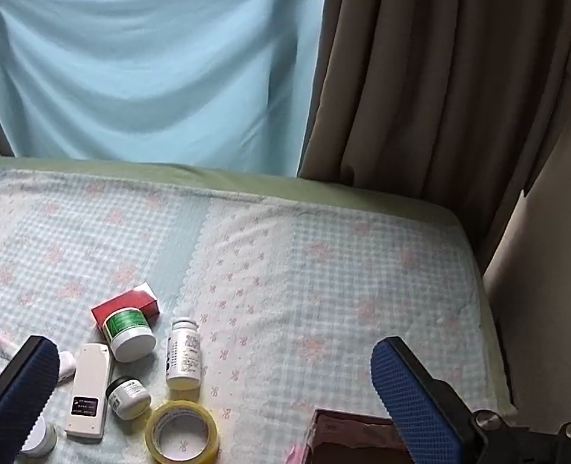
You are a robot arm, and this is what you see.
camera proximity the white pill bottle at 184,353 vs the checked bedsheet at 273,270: The white pill bottle.
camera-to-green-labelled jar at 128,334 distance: 48.2 cm.
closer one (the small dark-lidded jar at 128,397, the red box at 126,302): The small dark-lidded jar.
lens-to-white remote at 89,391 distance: 44.8 cm.
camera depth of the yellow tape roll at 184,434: 44.5 cm.
